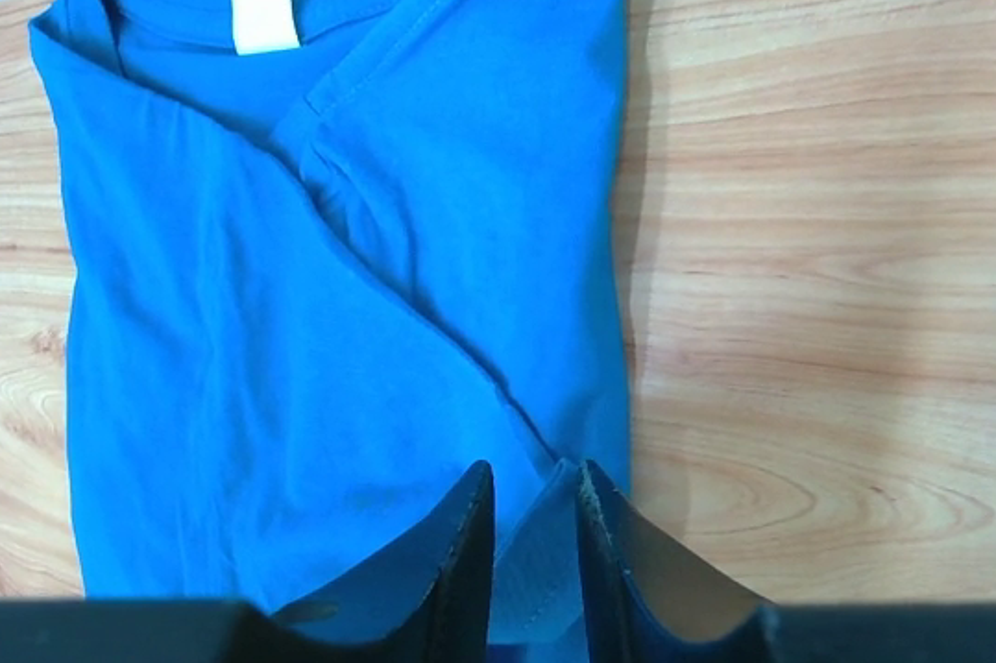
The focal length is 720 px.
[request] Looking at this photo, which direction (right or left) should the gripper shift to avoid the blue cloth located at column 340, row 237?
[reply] right
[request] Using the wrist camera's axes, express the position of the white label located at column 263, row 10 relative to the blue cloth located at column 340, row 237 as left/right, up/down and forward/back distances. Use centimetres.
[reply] left by 2.3 cm, up by 6.4 cm, forward by 0.4 cm
